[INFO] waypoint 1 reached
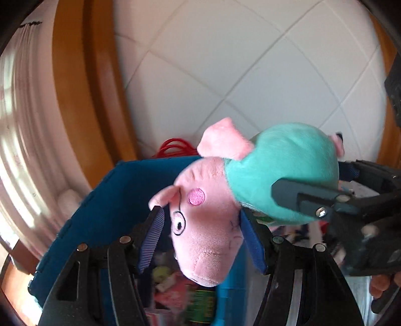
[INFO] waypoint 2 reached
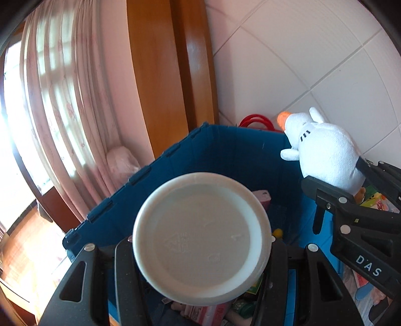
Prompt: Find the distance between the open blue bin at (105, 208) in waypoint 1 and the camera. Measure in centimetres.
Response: 38.5

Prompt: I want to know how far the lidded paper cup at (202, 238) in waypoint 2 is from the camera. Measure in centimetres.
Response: 7.0

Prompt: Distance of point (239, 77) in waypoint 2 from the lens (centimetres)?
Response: 59.2

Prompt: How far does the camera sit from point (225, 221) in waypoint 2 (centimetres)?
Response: 7.1

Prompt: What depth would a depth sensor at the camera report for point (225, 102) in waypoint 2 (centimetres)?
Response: 69.7

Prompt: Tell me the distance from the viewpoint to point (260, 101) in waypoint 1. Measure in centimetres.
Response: 55.1

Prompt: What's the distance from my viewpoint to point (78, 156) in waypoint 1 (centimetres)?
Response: 63.3

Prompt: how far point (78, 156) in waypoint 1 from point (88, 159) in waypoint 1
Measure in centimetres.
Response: 8.6

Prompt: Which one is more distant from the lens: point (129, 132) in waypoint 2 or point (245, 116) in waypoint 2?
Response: point (129, 132) in waypoint 2

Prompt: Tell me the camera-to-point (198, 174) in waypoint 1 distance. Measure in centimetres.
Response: 13.5

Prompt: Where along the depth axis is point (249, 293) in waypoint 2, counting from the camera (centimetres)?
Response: 25.7

